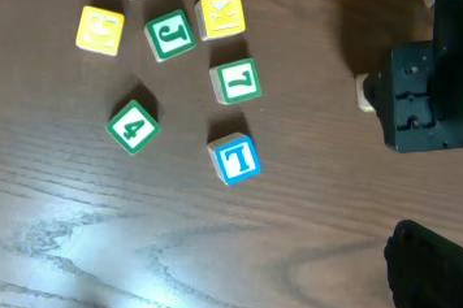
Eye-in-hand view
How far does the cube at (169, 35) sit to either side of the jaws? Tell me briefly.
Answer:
Probably 0.3 in left.
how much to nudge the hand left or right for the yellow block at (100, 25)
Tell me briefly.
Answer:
Something like 2.3 in left.
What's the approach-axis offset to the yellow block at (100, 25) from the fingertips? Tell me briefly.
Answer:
9.0 in or so.
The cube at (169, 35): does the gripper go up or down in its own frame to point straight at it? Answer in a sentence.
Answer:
Shift down.
